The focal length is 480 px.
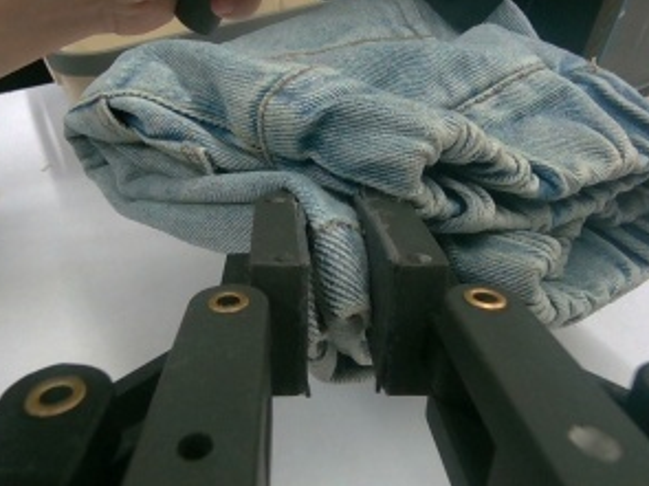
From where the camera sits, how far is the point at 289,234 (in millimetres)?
88

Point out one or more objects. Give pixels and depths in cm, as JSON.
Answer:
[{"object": "denim", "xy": [399, 117], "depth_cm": 9.9}]

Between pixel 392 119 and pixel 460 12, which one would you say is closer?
pixel 392 119

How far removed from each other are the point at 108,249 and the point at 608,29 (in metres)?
1.546

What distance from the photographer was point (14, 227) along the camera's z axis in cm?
30.5

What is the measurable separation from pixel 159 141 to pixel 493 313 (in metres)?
0.086

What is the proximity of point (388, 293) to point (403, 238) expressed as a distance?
0.011 metres

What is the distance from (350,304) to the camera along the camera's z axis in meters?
0.092

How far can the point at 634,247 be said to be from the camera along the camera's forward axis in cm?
15.9

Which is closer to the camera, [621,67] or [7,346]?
[7,346]

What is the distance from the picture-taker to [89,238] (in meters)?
0.299

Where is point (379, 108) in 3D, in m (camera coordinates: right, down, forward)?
(0.011, -0.028, 0.099)

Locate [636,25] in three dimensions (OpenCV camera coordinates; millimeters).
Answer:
(929, -651, 1475)

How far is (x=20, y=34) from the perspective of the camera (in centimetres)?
22.0

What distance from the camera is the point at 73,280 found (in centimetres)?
27.4

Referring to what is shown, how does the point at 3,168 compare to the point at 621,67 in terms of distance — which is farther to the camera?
the point at 621,67

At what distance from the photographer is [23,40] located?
0.223 m

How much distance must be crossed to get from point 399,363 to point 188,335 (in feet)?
0.128
